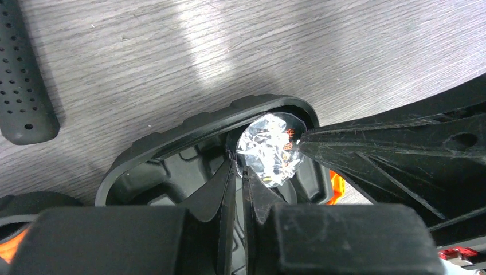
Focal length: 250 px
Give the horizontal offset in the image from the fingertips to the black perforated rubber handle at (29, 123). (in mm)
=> Left: 98 millimetres
